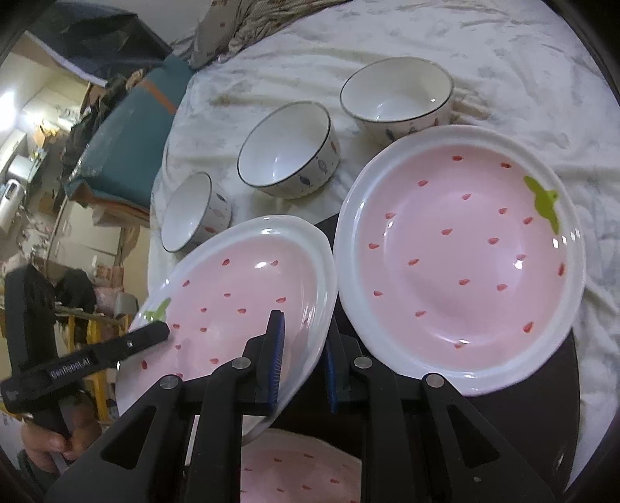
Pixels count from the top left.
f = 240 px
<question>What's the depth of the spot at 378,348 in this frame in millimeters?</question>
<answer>The depth is 138 millimetres.</answer>
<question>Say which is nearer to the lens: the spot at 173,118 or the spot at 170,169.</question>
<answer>That would be the spot at 170,169.</answer>
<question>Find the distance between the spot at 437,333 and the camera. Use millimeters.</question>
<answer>It's roughly 139 millimetres from the lens.</answer>
